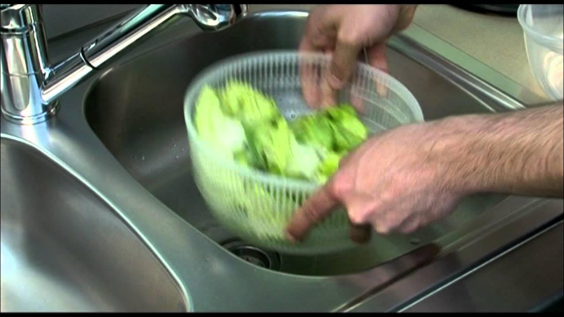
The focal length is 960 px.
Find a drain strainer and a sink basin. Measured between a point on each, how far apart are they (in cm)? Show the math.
Drain strainer: pixel (254, 254), depth: about 103.1 cm
Sink basin: pixel (165, 150), depth: about 115.0 cm
Gap across the image: about 15.7 cm
Depth gap = 115.0 - 103.1 = 11.9 cm
Total distance = sqrt(gap across the image^2 + depth gap^2) = sqrt(15.7^2 + 11.9^2) = 19.7 cm
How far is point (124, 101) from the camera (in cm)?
110.2
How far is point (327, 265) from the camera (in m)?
1.02
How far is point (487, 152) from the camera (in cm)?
84.3
